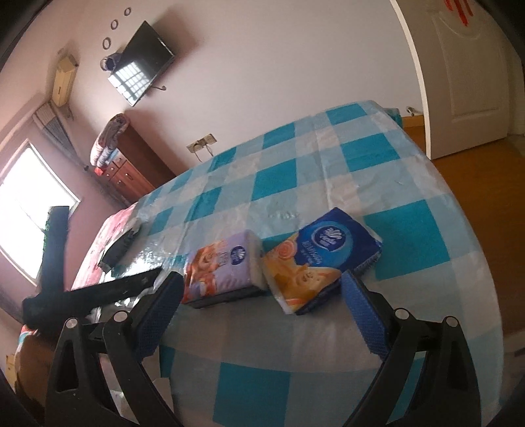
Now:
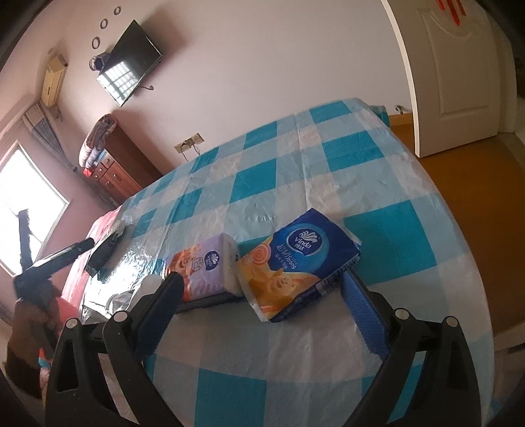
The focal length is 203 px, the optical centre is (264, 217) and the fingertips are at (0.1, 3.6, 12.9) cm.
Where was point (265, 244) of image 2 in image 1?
[290, 240]
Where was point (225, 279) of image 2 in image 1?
[252, 273]
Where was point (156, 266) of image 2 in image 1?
[175, 262]
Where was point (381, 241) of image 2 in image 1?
[399, 239]
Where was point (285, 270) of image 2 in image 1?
[311, 265]
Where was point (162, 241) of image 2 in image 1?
[181, 238]
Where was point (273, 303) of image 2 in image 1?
[298, 297]
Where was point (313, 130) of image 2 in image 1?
[331, 132]
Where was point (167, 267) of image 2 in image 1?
[191, 263]
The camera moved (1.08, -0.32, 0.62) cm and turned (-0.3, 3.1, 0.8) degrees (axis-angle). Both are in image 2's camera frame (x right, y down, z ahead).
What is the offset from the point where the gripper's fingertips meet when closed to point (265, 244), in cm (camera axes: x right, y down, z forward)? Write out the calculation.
In image 1: (290, 240)
Lens distortion: too large to triangulate
Estimated depth ≈ 13.8 cm
Right of the camera = (x - centre x) × depth / focal length = (265 - 264) × 13.8 / 203 = 0.1 cm
Down from the camera = (y - centre y) × depth / focal length = (244 - 217) × 13.8 / 203 = 1.8 cm
Offset = (right, down, depth) - fingertips = (0.1, 1.8, 13.8) - (0.1, 3.6, 12.9) = (0.0, -1.8, 0.9) cm
Would closing now pinch that exact spot? maybe
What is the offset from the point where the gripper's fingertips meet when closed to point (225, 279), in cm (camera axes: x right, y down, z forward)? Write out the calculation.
In image 1: (252, 273)
Lens distortion: too large to triangulate
Estimated depth ≈ 13.1 cm
Right of the camera ≈ -2.6 cm
Down from the camera ≈ 4.2 cm
Offset = (right, down, depth) - fingertips = (-2.6, 4.2, 13.1) - (0.1, 3.6, 12.9) = (-2.7, 0.6, 0.2) cm
Would closing now pinch that exact spot? maybe
